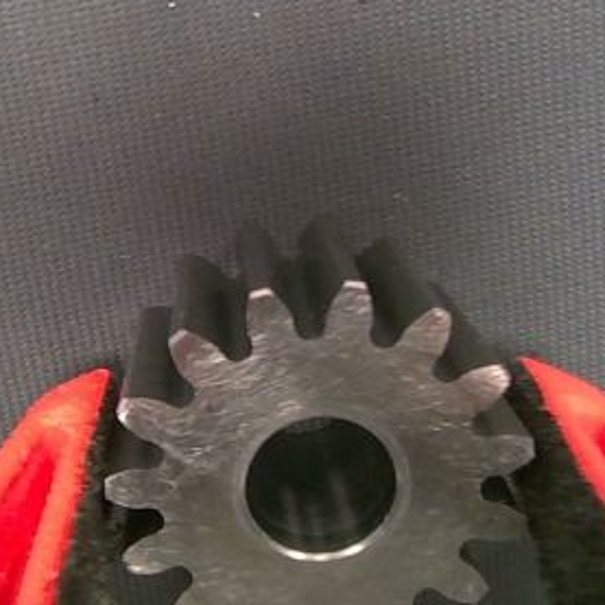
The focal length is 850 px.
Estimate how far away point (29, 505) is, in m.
0.077
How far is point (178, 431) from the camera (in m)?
0.078
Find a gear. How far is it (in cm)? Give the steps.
Location: (326, 413)
Edges: (187, 570), (451, 314)
Apparent size = √((451 - 187)² + (570 - 314)²) = 368 px
Actual size ≈ 3.6 cm
Distance from the camera = focal length × actual size / apparent size = 850 × 3.6 / 368 = 8.3 cm
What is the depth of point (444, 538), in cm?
8.3
